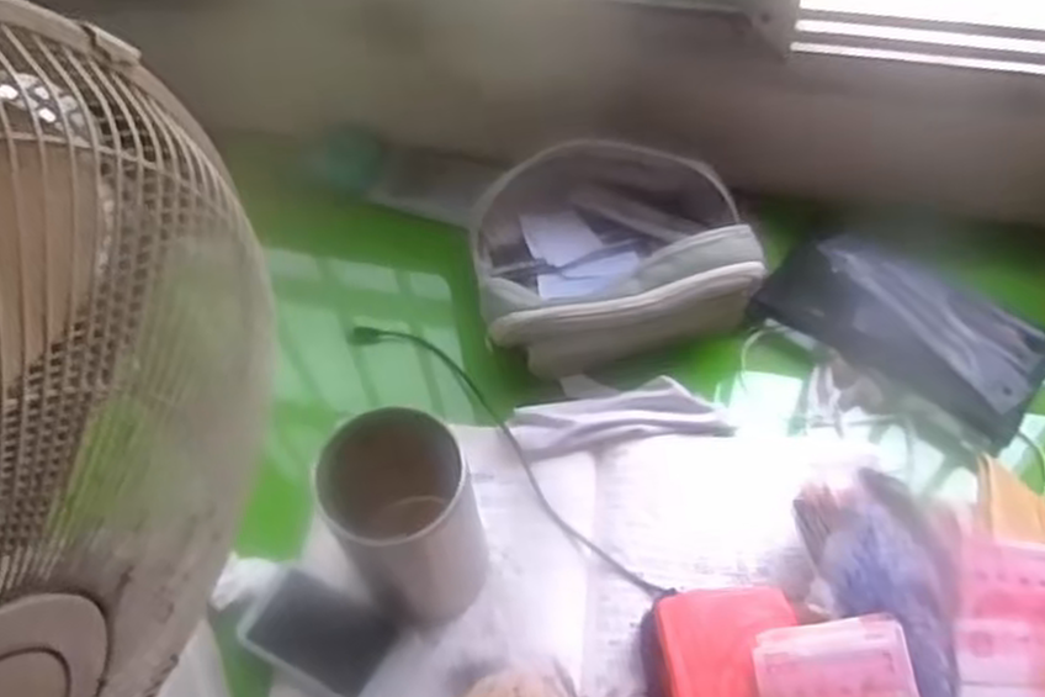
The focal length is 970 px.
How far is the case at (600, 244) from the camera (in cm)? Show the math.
Edges: (470, 259), (765, 259)
Real size ≈ 23.0 cm
Size in pixels = 765 - 470 = 295 px
Depth = focal length × real size / size in pixels = 970 × 23.0 / 295 = 75.6 cm
